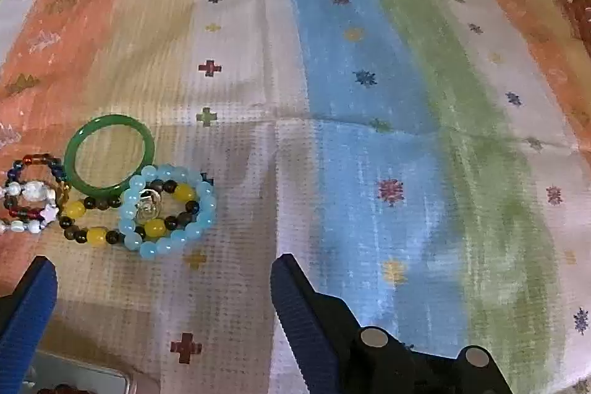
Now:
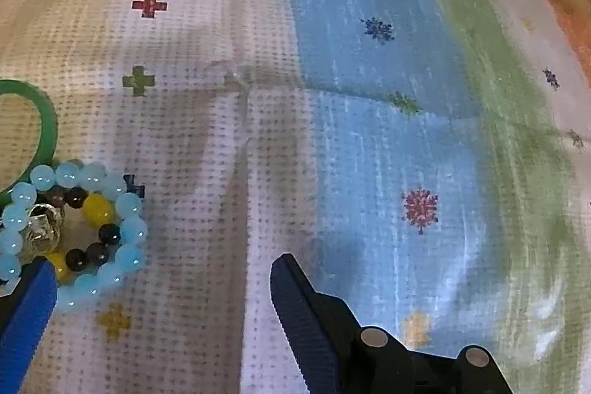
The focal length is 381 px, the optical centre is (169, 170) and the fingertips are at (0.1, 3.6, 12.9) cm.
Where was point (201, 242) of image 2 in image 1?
[248, 210]
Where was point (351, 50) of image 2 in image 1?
[344, 93]
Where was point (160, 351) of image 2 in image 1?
[224, 273]
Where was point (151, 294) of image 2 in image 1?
[218, 241]
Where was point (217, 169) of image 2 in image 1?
[257, 168]
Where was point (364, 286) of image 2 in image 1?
[352, 237]
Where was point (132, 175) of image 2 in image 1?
[205, 173]
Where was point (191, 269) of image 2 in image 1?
[242, 226]
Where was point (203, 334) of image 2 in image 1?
[251, 263]
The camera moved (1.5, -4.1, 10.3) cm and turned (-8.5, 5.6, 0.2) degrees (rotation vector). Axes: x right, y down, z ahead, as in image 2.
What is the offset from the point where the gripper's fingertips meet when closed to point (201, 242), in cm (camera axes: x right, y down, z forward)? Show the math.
Same point in image 1: (248, 210)
Lens distortion: small
Without the rotation = (248, 210) rotated by (8.5, -5.6, -0.2) degrees = (210, 153)
Disparity in y = 153 − 242 = -89 px
Pixels from centre = 153 − 170 = -17 px
Depth = (focal length × move down − pixels from centre × move ahead) / disparity = (381 × (-4.1) − (-17) × 10.3) / (-89) = (-1562.1 − (-175.1)) / (-89) = -1387 / (-89) = 15.6 cm
Right of the camera = (x − centre x) × depth / focal length = (201 − 169) × 15.6 / 381 = 1.3 cm
Down from the camera = (y − centre y) × depth / focal length = (242 − 170) × 15.6 / 381 = 2.9 cm
Offset = (right, down, depth) − fingertips = (1.3, 2.9, 15.6) − (0.1, 3.6, 12.9) = (1.2, -0.7, 2.7) cm
Between the fingers? no
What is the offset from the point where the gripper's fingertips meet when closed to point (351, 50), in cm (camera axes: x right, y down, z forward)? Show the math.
Same point in image 1: (344, 93)
Lens distortion: large, but it mostly cancels out here
Without the rotation = (344, 93) rotated by (8.5, -5.6, -0.2) degrees = (306, 36)
Disparity in x = 306 − 351 = -45 px
Pixels from centre = 306 − 169 = 137 px
Depth = (focal length × move right − pixels from centre × move ahead) / disparity = (381 × 1.5 − 137 × 10.3) / (-45) = (571.5 − 1411.1) / (-45) = -839.6 / (-45) = 18.7 cm
Right of the camera ≈ 10.1 cm
Down from the camera ≈ -6.6 cm
Offset = (right, down, depth) − fingertips = (10.1, -6.6, 18.7) − (0.1, 3.6, 12.9) = (10.0, -10.2, 5.8) cm
Between the fingers? no
